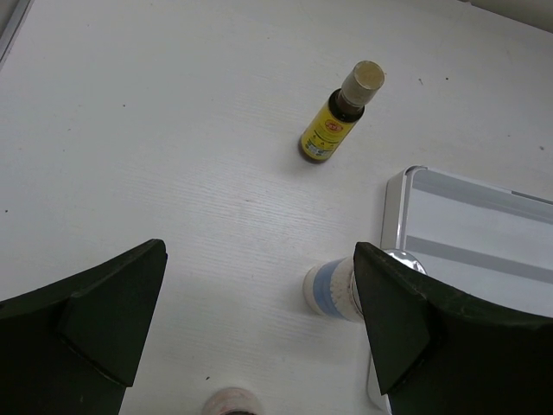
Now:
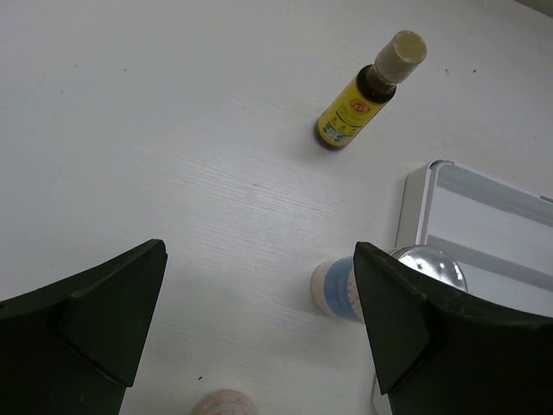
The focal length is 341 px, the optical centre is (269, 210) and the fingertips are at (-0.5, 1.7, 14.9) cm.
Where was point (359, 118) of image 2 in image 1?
[334, 135]
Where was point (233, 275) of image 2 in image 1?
[232, 283]
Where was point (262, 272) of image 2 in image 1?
[258, 279]
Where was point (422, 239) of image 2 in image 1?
[401, 241]
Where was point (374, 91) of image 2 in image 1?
[344, 112]
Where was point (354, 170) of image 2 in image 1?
[337, 180]
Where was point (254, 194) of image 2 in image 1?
[247, 208]
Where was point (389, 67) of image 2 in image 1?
[353, 93]
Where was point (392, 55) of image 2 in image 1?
[354, 83]
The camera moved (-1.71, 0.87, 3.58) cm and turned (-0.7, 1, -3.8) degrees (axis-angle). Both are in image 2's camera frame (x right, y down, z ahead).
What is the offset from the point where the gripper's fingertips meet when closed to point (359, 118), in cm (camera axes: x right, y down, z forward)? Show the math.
Match in image 1: (334, 135)
Lens distortion: small
With the camera's turn undone = (334, 135) rotated by (0.7, -1, 3.8) degrees = (333, 135)
Shift in x = 333 − 359 = -26 px
Pixels from centre = 333 − 269 = 64 px
Depth = (focal length × move right − pixels from centre × move ahead) ÷ shift = (341 × (-1.71) − 64 × 3.58) ÷ (-26) = (-583.11 − 229.12) ÷ (-26) = -812.23 ÷ (-26) = 31.2 cm
Right of the camera = (x − centre x) × depth ÷ focal length = (359 − 269) × 31.2 ÷ 341 = 8.2 cm
Down from the camera = (y − centre y) × depth ÷ focal length = (118 − 210) × 31.2 ÷ 341 = -8.4 cm
Offset = (right, down, depth) − fingertips = (8.2, -8.4, 31.2) − (-0.5, 1.7, 14.9) = (8.7, -10.1, 16.3) cm
Between the fingers? no
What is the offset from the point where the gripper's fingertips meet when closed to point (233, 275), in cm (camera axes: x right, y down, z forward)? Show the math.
Match in image 1: (232, 283)
Lens distortion: small
With the camera's turn undone = (232, 283) rotated by (0.7, -1, 3.8) degrees = (221, 276)
Shift in x = 221 − 233 = -12 px
Pixels from centre = 221 − 269 = -48 px
Depth = (focal length × move right − pixels from centre × move ahead) ÷ shift = (341 × (-1.71) − (-48) × 3.58) ÷ (-12) = (-583.11 − (-171.84)) ÷ (-12) = -411.27 ÷ (-12) = 34.3 cm
Right of the camera = (x − centre x) × depth ÷ focal length = (233 − 269) × 34.3 ÷ 341 = -3.6 cm
Down from the camera = (y − centre y) × depth ÷ focal length = (275 − 210) × 34.3 ÷ 341 = 6.5 cm
Offset = (right, down, depth) − fingertips = (-3.6, 6.5, 34.3) − (-0.5, 1.7, 14.9) = (-3.1, 4.8, 19.4) cm
Between the fingers? no
